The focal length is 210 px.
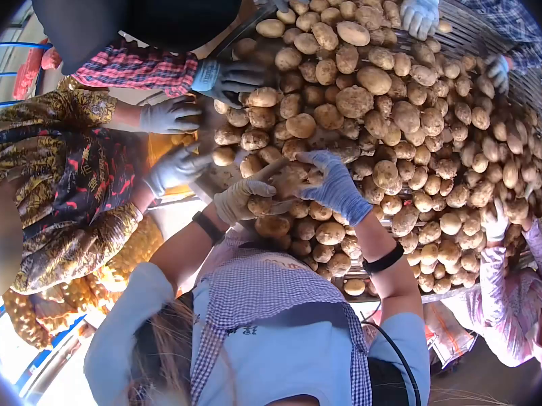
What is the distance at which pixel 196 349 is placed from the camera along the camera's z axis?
0.470 feet

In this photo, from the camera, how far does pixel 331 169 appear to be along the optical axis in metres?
0.338

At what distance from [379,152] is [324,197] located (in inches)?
8.12

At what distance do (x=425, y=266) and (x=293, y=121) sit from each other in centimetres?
53.2

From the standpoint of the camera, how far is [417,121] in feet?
1.123

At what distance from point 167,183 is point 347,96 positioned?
0.459 m

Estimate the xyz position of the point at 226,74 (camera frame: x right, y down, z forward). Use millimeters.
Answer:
(-94, -271, 370)

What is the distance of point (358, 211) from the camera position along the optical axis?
1.055 ft

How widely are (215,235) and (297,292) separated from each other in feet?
0.695

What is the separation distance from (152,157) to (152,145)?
0.042 metres

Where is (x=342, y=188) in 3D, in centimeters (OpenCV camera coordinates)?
(11.8, -2.4, 33.2)

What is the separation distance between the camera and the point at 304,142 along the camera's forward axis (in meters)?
0.471

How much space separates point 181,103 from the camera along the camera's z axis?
1.494 ft

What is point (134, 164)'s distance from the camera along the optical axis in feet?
2.157

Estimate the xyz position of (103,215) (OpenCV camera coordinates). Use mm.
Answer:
(-429, 33, 408)

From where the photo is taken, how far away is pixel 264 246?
1.667ft

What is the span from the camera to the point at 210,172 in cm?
56.6

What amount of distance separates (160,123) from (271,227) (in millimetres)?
375
